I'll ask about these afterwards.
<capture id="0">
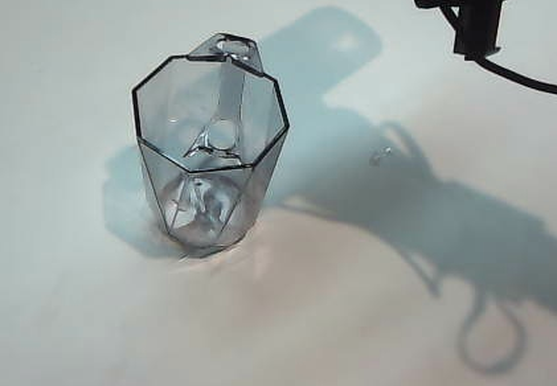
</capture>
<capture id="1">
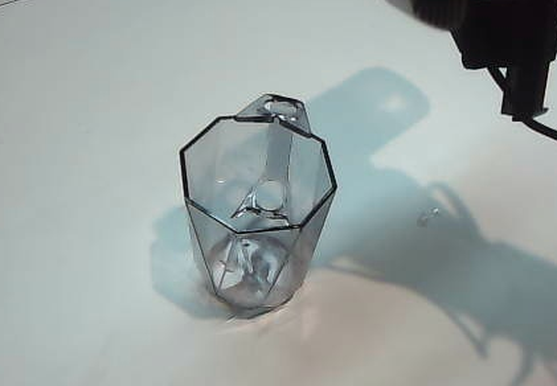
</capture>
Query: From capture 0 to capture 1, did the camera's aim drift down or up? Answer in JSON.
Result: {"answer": "up"}
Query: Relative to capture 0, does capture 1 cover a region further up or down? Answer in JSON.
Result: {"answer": "up"}
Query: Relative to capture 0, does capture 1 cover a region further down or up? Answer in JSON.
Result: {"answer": "up"}
